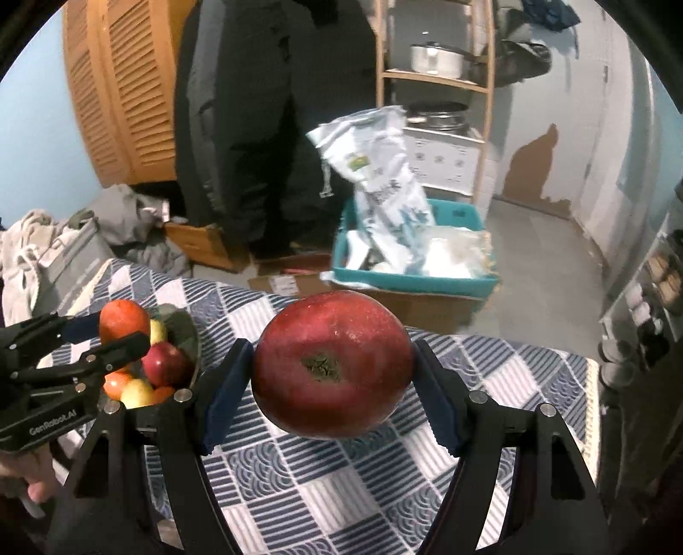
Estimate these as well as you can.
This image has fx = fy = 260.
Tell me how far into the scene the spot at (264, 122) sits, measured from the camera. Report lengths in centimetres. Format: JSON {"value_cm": 45.9}
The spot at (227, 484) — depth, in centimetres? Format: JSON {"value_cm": 23.1}
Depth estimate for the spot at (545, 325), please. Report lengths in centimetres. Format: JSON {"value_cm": 74.8}
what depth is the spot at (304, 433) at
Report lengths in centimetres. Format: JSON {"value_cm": 9.3}
